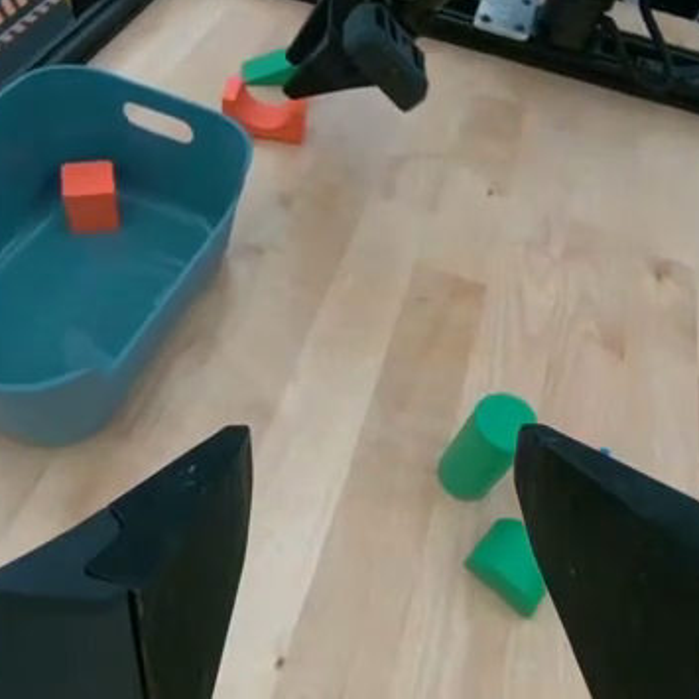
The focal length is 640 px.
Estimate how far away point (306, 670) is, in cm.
27.2
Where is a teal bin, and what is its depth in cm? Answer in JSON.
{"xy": [16, 314], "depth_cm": 35.7}
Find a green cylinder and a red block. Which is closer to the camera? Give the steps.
Green cylinder: pixel (477, 459), depth ≈ 29.5 cm
Red block: pixel (87, 178), depth ≈ 38.2 cm
Depths: 29.5 < 38.2
Answer: green cylinder
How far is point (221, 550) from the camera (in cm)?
8.5
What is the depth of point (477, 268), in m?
0.420
